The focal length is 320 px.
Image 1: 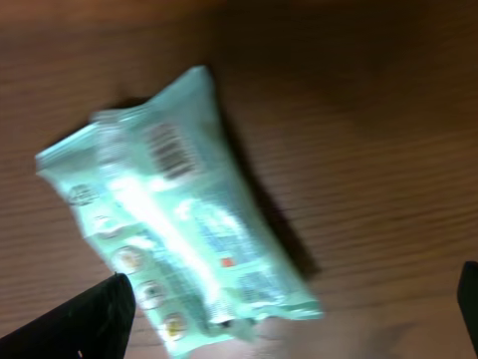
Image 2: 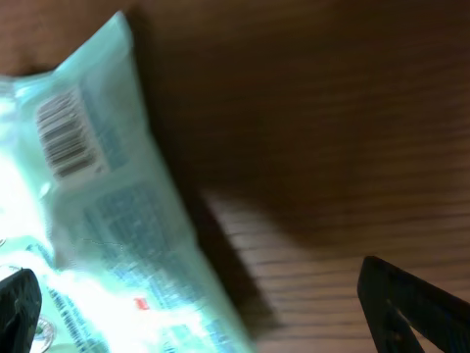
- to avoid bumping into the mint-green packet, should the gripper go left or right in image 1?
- Right
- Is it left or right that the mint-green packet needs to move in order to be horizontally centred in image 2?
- Right
